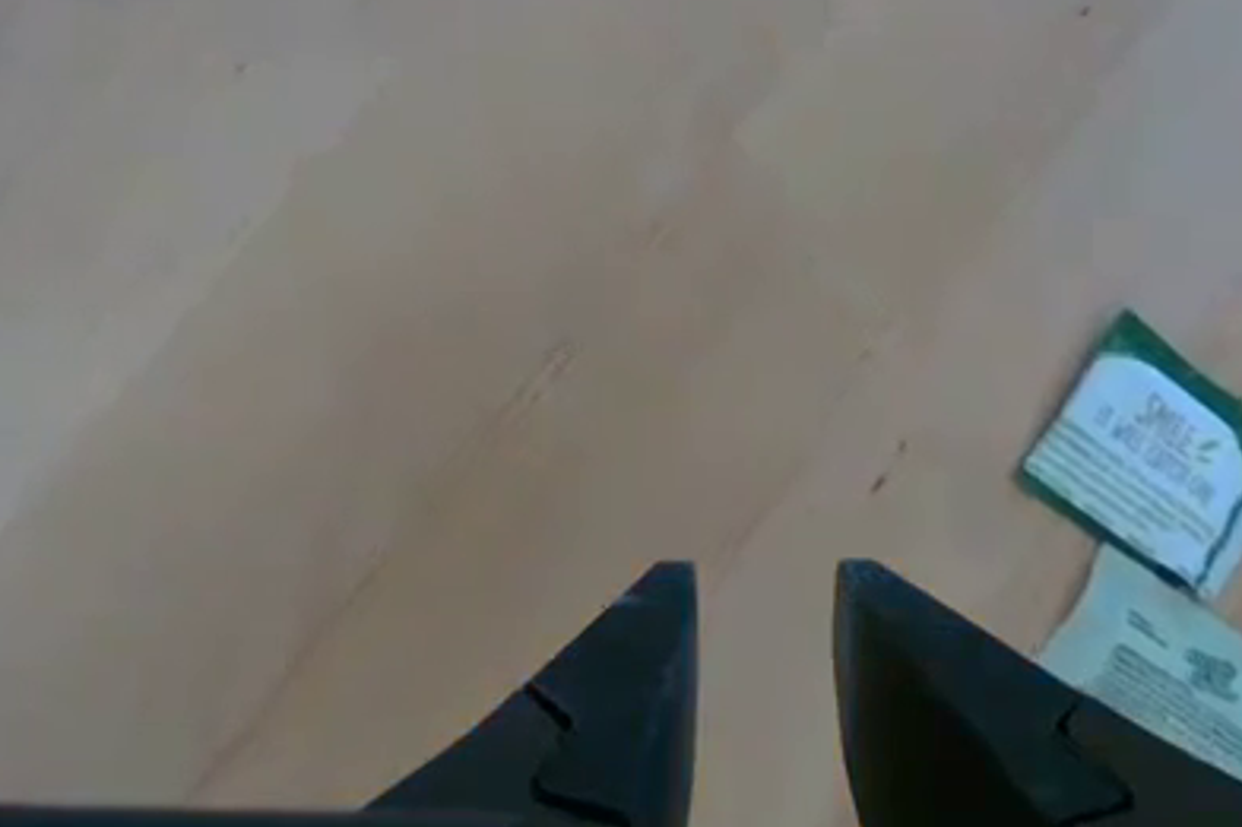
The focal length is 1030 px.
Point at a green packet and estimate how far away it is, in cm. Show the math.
Position in the image: (1161, 464)
Edges: (1112, 542), (1214, 385)
Size in pixels = √((1214 - 1112)² + (542 - 385)²) = 187 px
Real size ≈ 3.7 cm
Distance from the camera = focal length × real size / size in pixels = 1030 × 3.7 / 187 = 20.4 cm
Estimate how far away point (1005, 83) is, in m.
0.187
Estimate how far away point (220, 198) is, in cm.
15.5
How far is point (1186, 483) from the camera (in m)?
0.199
